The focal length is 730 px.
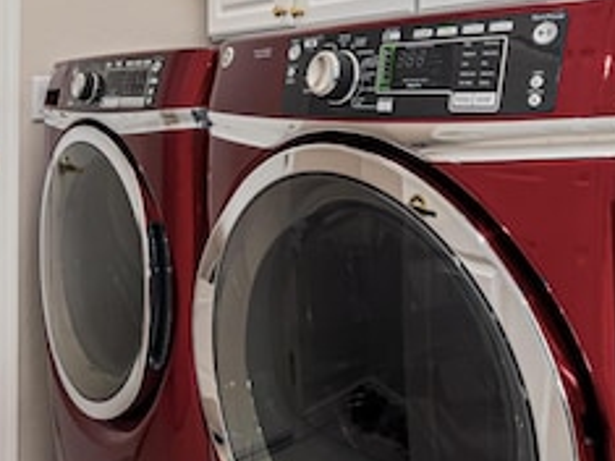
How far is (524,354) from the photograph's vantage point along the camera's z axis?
2.65 ft

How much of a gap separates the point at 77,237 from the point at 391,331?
920mm

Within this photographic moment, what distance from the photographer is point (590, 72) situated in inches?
29.6

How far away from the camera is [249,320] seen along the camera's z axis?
3.80 ft

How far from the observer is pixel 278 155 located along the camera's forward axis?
102cm

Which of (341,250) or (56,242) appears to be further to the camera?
(56,242)

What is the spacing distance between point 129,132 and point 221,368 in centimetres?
50

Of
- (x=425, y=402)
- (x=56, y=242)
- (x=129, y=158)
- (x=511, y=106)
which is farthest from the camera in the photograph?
(x=56, y=242)

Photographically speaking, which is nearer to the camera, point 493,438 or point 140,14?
point 493,438

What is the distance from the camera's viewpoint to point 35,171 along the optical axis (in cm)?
189

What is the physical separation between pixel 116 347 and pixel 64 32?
2.96 ft

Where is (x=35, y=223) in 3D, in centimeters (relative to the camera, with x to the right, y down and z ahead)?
(-75, -1, 192)

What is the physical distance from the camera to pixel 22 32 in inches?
70.9

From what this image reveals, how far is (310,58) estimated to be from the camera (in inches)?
38.4

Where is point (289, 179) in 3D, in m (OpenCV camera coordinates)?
(-0.03, -0.07, 1.02)

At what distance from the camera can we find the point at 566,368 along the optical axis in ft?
2.59

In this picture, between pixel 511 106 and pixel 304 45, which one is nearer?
pixel 511 106

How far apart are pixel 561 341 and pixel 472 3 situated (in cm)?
90

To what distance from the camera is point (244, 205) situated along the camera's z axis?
109cm

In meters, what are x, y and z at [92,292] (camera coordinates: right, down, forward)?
(-0.48, 0.14, 1.61)

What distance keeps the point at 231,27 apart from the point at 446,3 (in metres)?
0.75

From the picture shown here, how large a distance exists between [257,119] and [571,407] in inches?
20.3

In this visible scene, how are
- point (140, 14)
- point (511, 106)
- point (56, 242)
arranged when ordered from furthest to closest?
point (140, 14), point (56, 242), point (511, 106)
